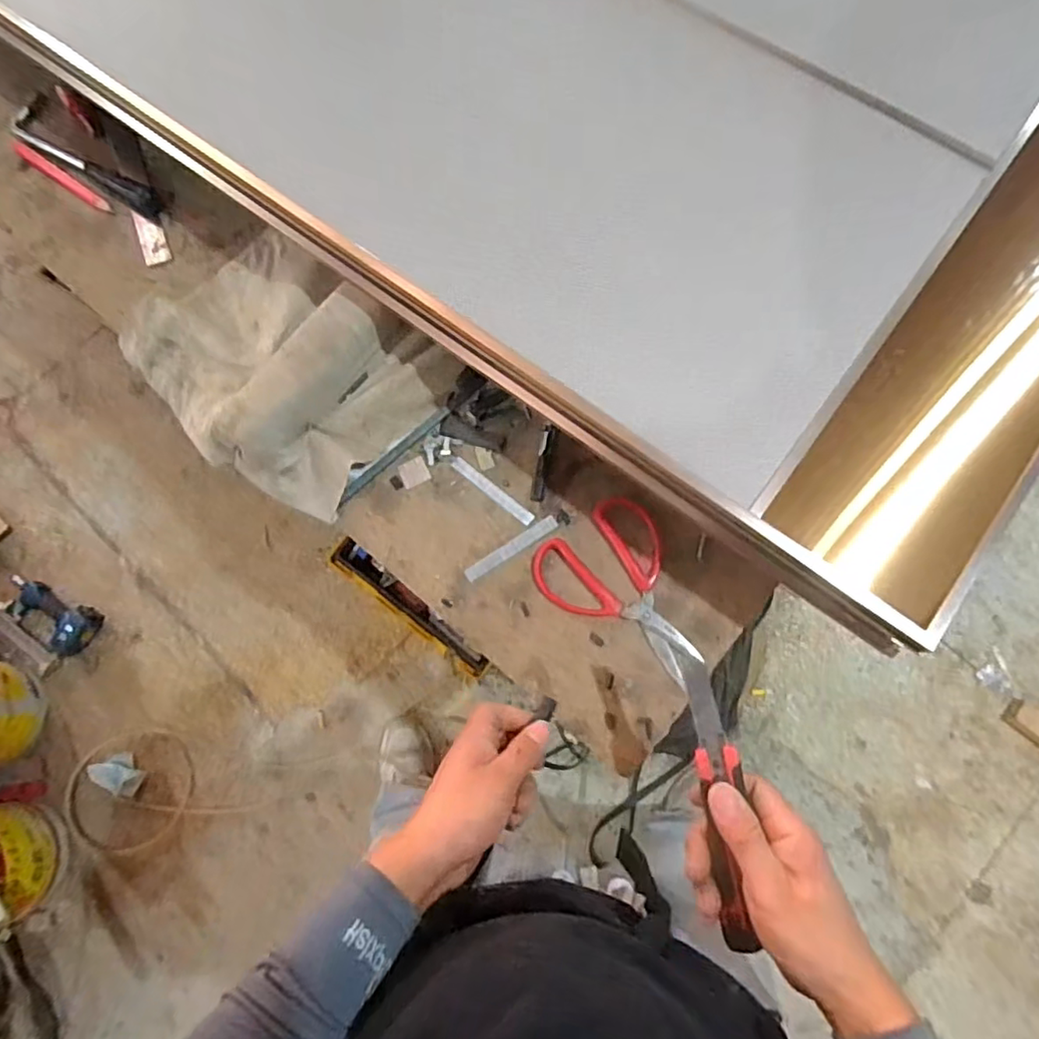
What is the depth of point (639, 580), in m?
0.575
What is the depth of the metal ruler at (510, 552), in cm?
59.6
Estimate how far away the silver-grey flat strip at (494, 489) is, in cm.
61.2
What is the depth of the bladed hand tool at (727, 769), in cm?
43.8
